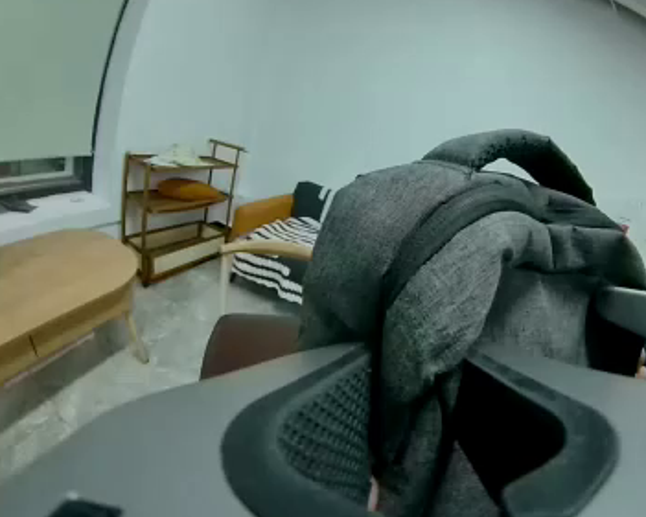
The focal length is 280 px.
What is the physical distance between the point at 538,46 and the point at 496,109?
27.94 inches

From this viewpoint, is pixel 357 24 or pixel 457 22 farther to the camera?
pixel 357 24

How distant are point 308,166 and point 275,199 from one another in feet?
1.535

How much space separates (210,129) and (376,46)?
1592 millimetres

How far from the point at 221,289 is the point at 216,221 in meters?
1.814

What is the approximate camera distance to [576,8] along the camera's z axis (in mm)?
1094

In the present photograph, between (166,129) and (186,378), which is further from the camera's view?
(166,129)

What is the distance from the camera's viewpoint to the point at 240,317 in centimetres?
123.7

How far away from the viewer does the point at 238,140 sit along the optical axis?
265.6 cm

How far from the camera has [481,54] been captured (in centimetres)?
161.4

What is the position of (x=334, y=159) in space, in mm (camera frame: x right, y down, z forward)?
(68, -858, 2361)

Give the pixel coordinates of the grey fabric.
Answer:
(444, 293)

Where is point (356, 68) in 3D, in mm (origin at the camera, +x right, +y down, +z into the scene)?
(192, -1606, 2055)

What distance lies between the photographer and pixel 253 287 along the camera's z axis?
7.577 ft

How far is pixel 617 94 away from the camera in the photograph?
3.936 feet

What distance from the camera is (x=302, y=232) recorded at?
2.199m

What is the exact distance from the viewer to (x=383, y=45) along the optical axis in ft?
6.242
